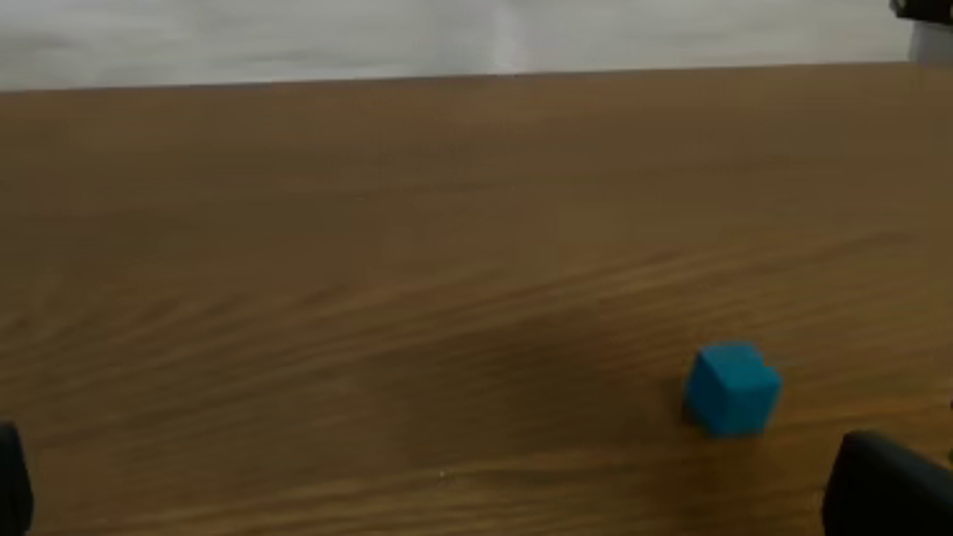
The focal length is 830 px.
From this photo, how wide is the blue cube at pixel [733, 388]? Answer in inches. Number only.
1.4
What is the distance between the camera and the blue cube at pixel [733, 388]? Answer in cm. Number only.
33.7
